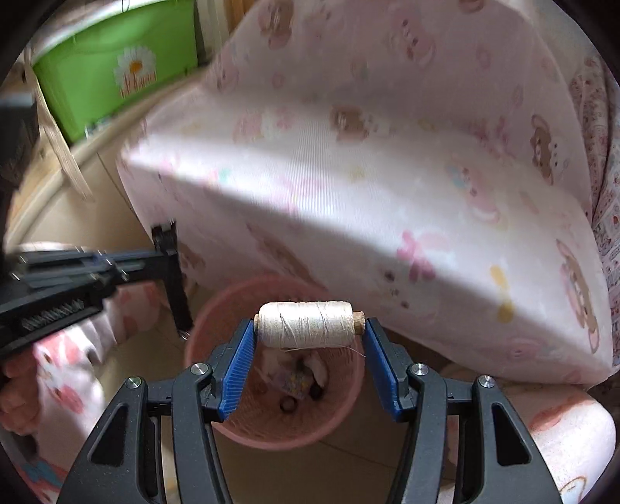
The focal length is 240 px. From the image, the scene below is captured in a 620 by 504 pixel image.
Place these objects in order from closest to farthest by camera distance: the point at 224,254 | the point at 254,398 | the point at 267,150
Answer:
the point at 267,150 < the point at 224,254 < the point at 254,398

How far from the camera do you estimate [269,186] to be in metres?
0.146

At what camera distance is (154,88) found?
0.363m

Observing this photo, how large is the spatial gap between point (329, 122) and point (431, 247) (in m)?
0.159

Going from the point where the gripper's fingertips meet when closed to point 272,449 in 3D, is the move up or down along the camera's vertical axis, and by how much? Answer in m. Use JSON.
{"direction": "down", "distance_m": 0.186}

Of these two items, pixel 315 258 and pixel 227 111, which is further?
pixel 227 111

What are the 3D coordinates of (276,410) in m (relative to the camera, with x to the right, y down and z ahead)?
(-0.069, 0.304, 0.415)

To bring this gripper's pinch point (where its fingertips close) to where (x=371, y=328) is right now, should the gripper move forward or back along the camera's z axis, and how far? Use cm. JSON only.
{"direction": "back", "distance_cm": 2.3}

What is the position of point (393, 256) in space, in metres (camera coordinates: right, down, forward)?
(0.042, -0.003, 0.114)

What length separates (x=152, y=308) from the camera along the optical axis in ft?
1.224

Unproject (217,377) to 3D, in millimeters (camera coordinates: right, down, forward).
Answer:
(-32, 41, 72)

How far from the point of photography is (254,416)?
0.327 m

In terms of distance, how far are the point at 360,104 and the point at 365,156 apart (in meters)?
0.119

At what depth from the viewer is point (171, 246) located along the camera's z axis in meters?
0.151

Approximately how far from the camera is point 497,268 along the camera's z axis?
106mm

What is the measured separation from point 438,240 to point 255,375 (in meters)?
0.468

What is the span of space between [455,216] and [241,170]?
149mm

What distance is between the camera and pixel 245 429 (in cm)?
25.7

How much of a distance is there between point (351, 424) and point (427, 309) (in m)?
0.412

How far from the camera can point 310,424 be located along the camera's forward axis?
0.919 ft

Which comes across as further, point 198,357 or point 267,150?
point 198,357

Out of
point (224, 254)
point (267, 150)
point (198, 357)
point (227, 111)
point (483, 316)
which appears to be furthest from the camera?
point (224, 254)

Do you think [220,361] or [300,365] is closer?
[220,361]

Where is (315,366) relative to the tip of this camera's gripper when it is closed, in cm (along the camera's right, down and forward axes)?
(1.1, 18.2, 33.0)

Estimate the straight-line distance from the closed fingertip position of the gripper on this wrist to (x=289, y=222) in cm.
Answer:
6.0

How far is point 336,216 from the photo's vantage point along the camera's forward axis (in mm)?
128

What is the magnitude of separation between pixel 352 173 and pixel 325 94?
0.566ft
